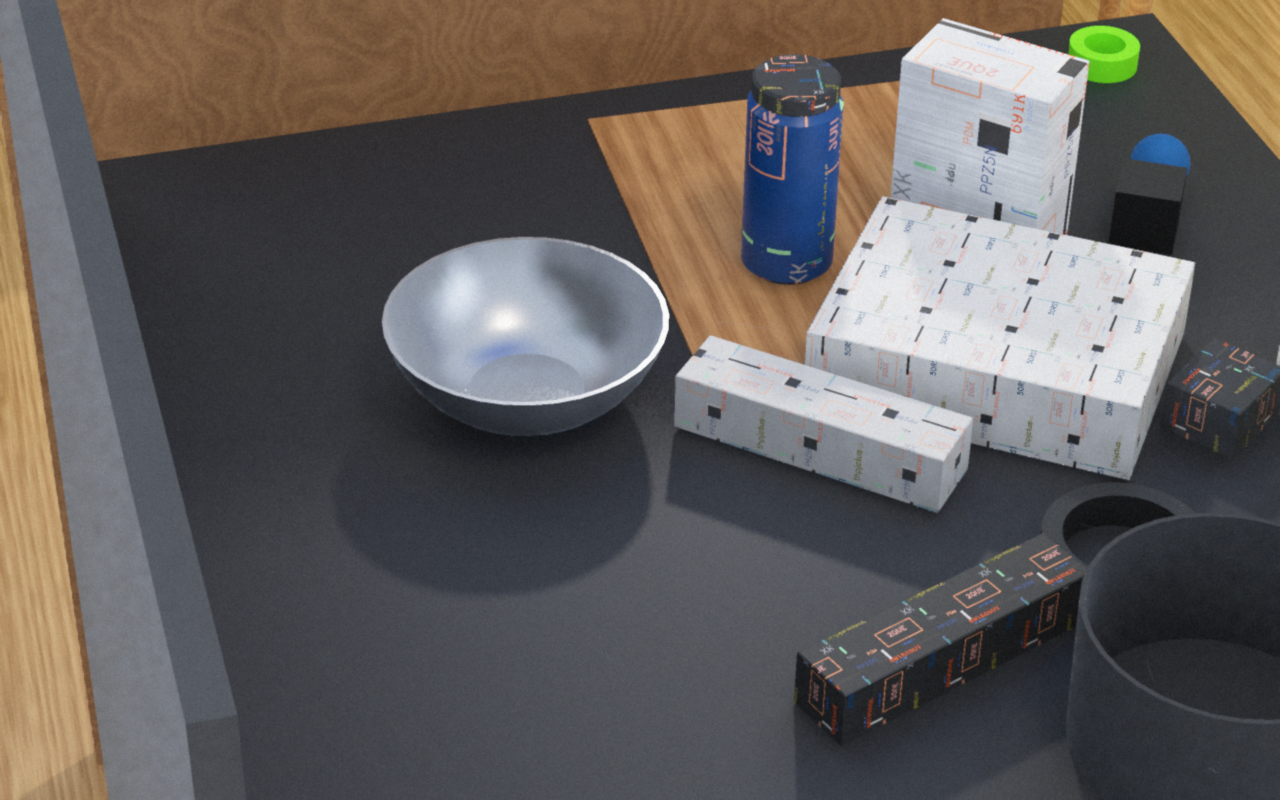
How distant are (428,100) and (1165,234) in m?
0.656

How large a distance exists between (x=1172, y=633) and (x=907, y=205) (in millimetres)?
393

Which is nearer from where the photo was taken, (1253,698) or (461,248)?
(1253,698)

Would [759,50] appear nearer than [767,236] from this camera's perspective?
No

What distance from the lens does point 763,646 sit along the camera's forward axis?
1.627 metres

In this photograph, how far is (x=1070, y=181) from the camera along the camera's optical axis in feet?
6.267

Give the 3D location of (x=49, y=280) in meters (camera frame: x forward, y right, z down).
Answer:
(1.744, -0.368, -0.075)

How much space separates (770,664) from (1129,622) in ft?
0.682

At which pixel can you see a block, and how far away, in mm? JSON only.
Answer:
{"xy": [1147, 206], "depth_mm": 1933}

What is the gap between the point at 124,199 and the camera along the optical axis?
1988mm

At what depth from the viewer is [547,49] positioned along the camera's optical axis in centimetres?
229.6

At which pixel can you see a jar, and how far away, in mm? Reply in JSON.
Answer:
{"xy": [791, 169], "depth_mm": 1848}

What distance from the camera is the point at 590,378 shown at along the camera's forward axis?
5.974 feet

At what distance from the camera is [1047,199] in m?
1.877

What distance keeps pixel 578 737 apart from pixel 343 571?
199mm

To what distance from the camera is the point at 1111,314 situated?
1789 millimetres

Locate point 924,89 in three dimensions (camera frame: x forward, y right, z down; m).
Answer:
(1.861, 0.189, -0.207)

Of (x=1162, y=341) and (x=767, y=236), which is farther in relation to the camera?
(x=767, y=236)

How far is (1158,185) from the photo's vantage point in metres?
1.939
